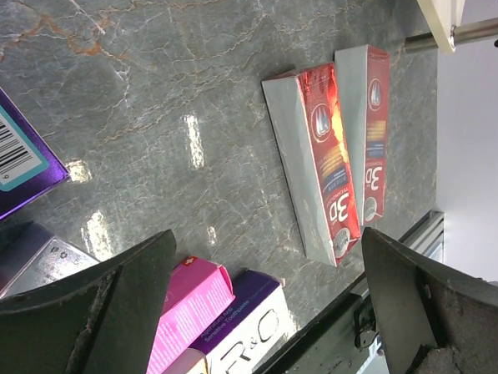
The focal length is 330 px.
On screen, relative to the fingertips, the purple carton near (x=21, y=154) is higher.
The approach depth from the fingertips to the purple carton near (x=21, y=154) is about 0.022 m.
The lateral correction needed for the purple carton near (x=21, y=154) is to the left.
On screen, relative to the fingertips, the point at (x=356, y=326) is lower.
